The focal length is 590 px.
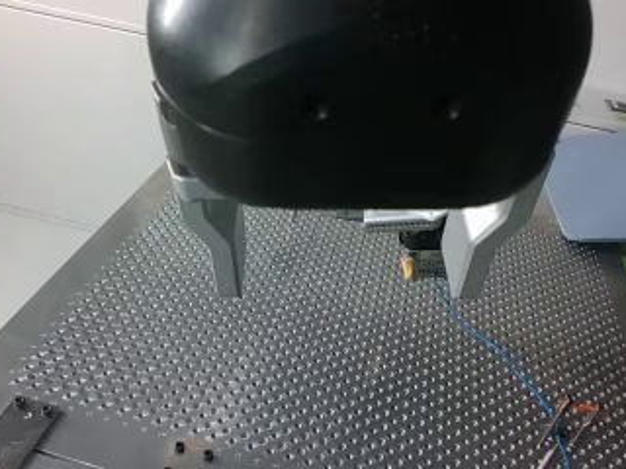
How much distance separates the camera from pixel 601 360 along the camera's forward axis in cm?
79.6

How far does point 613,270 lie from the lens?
98.7cm

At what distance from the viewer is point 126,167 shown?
181.8 centimetres

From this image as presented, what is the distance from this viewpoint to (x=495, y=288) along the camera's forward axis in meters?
0.897

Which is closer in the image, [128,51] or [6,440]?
[6,440]

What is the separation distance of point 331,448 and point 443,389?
169mm

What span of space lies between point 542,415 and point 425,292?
0.234 meters

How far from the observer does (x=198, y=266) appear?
832 mm

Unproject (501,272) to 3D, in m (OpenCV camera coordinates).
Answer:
(0.295, 0.060, 0.933)

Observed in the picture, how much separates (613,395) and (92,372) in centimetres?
62.6

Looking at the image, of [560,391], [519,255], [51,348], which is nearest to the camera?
[51,348]

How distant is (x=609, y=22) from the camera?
1521mm

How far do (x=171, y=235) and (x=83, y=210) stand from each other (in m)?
1.195

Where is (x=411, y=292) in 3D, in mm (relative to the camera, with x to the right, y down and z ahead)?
(143, 84, 858)

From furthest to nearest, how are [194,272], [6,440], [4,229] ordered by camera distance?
1. [4,229]
2. [194,272]
3. [6,440]

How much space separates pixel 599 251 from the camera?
1.034m

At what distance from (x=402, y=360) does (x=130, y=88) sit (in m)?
1.247

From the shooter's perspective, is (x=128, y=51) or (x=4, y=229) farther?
(x=4, y=229)

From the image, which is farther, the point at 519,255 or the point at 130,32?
the point at 130,32

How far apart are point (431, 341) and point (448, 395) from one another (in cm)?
9.3

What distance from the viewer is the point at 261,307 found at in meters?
0.783

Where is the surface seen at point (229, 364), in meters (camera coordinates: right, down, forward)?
(-0.098, 0.153, 0.691)

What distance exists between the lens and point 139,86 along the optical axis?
5.435 ft
